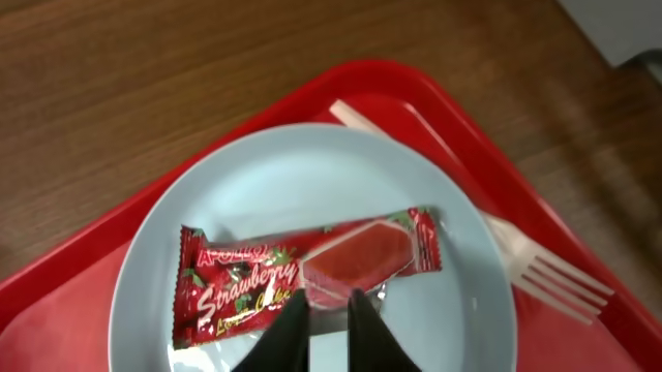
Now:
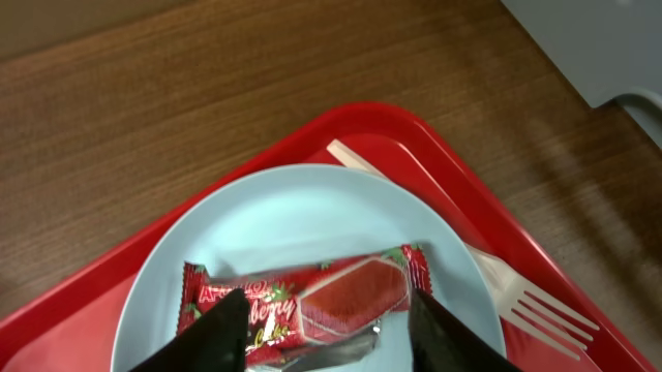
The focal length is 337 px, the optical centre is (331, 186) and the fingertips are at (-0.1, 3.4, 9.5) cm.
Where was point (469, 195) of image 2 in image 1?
[479, 158]
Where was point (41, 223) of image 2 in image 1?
[34, 188]
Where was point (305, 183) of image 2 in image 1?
[307, 145]
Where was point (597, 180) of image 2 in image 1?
[614, 143]
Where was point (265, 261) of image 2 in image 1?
[265, 226]
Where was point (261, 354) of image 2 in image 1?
[262, 319]
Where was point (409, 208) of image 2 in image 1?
[416, 171]
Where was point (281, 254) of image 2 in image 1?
[282, 218]
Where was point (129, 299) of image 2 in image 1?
[125, 263]
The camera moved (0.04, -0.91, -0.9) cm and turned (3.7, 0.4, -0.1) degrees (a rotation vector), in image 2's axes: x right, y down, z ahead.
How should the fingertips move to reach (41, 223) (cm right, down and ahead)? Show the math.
Match in image 1: (34, 188)
Lens distortion: small
With the camera's turn undone = (34, 188) rotated by (-3.7, -0.4, 0.1) degrees = (29, 209)
Disparity in y = 209 - 223 = -14 px
Pixels from centre = 209 - 186 = 23 px
Depth = (focal length × move down - pixels from centre × move ahead) / disparity = (337 × (-0.91) - 23 × (-0.9)) / (-14) = (-306.67 - (-20.7)) / (-14) = -285.97 / (-14) = 20.4 cm
Right of the camera ≈ -17.8 cm
Down from the camera ≈ 2.3 cm
From the fingertips = (right, down, depth) - fingertips = (-17.8, 2.3, 20.4) - (-0.1, 3.4, 9.5) = (-17.7, -1.1, 10.9) cm
Between the fingers? no
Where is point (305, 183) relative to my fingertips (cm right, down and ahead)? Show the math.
Match in image 1: (307, 145)
Lens distortion: small
With the camera's turn undone = (307, 145) rotated by (-3.7, -0.4, 0.1) degrees = (305, 167)
Disparity in y = 167 - 183 = -16 px
Pixels from centre = 167 - 186 = -19 px
Depth = (focal length × move down - pixels from centre × move ahead) / disparity = (337 × (-0.91) - (-19) × (-0.9)) / (-16) = (-306.67 - 17.1) / (-16) = -323.77 / (-16) = 20.2 cm
Right of the camera = (x - centre x) × depth / focal length = (305 - 331) × 20.2 / 337 = -1.6 cm
Down from the camera = (y - centre y) × depth / focal length = (183 - 186) × 20.2 / 337 = -0.2 cm
From the fingertips = (right, down, depth) - fingertips = (-1.6, -0.2, 20.2) - (-0.1, 3.4, 9.5) = (-1.5, -3.6, 10.7) cm
Between the fingers? no
